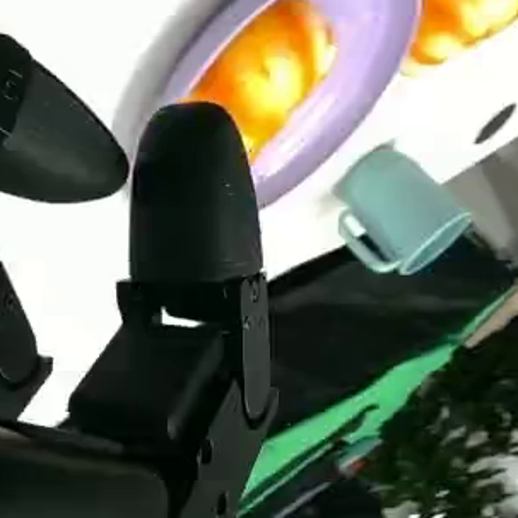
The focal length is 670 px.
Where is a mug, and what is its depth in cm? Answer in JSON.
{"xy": [399, 212], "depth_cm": 56.1}
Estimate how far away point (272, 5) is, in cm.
31.3
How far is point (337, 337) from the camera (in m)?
1.070
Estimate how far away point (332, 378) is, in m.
1.038
